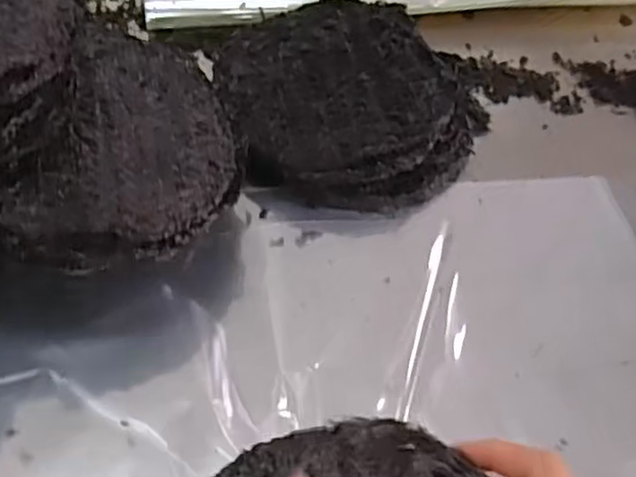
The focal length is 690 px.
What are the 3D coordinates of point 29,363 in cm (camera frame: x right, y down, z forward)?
(-19.1, 8.3, 45.3)

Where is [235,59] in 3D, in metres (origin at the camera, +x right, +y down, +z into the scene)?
(-0.071, -0.154, 0.591)

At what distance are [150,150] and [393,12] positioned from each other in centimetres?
28.4

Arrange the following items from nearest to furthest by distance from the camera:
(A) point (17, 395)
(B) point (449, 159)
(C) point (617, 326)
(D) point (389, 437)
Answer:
(D) point (389, 437), (A) point (17, 395), (C) point (617, 326), (B) point (449, 159)

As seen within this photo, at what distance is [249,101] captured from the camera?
56.5 cm

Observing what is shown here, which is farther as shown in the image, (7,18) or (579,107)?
(579,107)

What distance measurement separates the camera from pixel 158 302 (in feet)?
1.665

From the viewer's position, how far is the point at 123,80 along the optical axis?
1.609 feet

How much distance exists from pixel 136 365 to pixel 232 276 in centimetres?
12.1

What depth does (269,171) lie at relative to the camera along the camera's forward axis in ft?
1.762

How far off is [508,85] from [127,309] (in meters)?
0.418

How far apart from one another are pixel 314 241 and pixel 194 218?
12.5 cm

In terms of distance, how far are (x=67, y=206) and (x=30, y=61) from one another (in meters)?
0.086

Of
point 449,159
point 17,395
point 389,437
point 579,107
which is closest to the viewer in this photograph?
point 389,437

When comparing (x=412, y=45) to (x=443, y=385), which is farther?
(x=412, y=45)

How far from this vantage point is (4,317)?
0.469 metres

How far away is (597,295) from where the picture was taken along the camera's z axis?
1.725 feet

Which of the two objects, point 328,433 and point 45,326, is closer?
point 328,433

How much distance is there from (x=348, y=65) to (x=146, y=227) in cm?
25.9

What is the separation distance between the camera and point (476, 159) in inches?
23.65

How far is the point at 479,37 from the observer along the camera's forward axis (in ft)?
2.355

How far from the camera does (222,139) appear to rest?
49.1 centimetres

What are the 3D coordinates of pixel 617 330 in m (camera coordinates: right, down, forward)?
(0.223, 0.068, 0.508)
